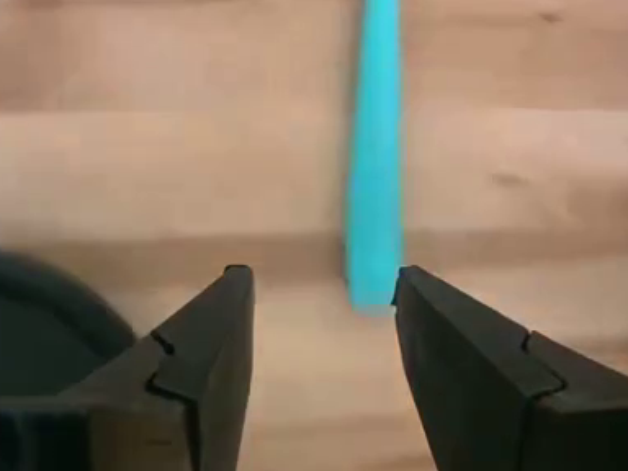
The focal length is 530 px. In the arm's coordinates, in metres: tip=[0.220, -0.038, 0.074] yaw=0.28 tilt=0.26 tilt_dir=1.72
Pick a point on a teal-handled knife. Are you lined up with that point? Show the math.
Teal-handled knife: at (375, 239)
Where the gripper would land: (308, 231)
Error right in the image: about 0.023 m
Error up in the image: about -0.001 m
Image right, in the arm's axes = (cos(yaw), sin(yaw)) = (cos(0.28), sin(0.28)) = (0.961, 0.276)
Image up, in the arm's axes = (-sin(yaw), cos(yaw)) = (-0.276, 0.961)
Move = error right * image right + error up * image up = 0.023 * (0.961, 0.276) + (-0.001) * (-0.276, 0.961) = (0.022, 0.005) m
Goal = tip + move = (0.220, -0.038) + (0.022, 0.005) = (0.242, -0.033) m
Length of the move = sqrt(0.022^2 + 0.005^2) = 0.023 m
Lined up (within 0.02 m)? 0.023 >= 0.02, so no
